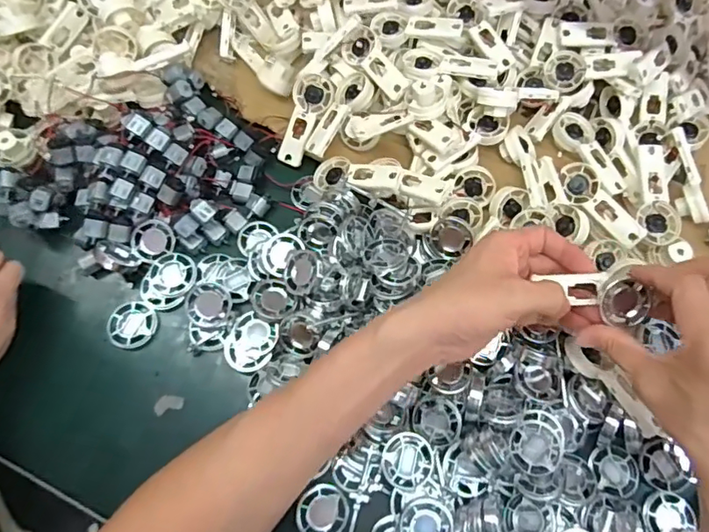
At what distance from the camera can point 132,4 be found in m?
0.545

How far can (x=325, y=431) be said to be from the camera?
0.391 meters

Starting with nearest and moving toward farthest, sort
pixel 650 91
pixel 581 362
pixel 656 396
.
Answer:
pixel 656 396, pixel 581 362, pixel 650 91

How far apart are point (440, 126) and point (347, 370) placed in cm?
24.0

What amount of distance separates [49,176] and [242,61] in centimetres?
21.7

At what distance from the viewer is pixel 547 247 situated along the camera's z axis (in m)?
0.416

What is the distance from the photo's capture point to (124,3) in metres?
0.542

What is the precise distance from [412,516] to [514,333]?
6.35 inches

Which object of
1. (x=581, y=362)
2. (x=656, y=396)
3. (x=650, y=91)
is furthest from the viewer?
(x=650, y=91)

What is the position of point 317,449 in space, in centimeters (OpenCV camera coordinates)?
(-2.4, 12.4, 39.2)

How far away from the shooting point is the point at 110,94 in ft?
1.779

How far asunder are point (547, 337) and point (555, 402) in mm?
52

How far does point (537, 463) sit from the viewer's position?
42.6 cm

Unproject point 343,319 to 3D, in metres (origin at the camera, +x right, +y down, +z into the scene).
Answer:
(-0.008, 0.045, 0.482)

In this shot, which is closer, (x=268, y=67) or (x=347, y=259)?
(x=347, y=259)

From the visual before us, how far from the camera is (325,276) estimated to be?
1.586ft

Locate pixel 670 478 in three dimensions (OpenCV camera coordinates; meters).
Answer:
(0.260, 0.171, 0.445)

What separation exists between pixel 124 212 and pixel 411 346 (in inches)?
11.98

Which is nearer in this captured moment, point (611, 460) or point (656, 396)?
point (656, 396)

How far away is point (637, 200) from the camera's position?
48.9 cm

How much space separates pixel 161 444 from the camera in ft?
1.562

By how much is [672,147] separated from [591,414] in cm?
27.1

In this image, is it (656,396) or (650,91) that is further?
(650,91)
